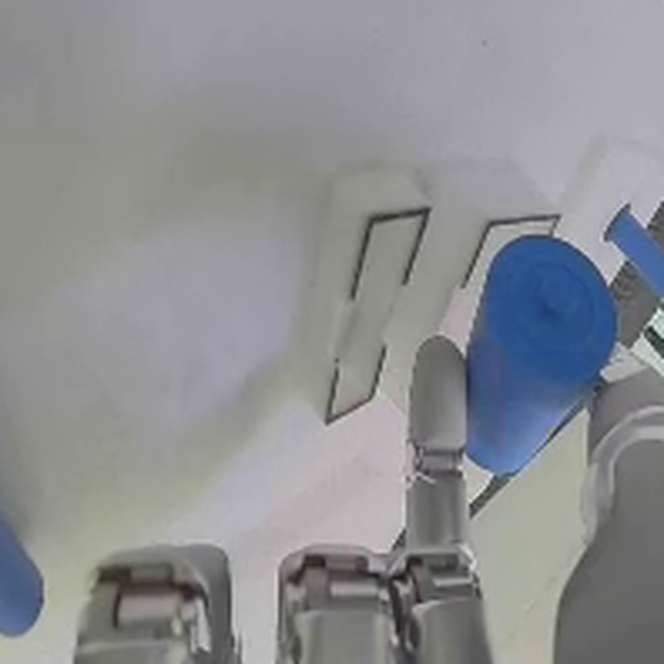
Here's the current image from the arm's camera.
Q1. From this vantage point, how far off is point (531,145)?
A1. approx. 14.5 cm

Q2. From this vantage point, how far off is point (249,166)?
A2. approx. 9.9 cm

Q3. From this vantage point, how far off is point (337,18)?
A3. approx. 9.0 cm

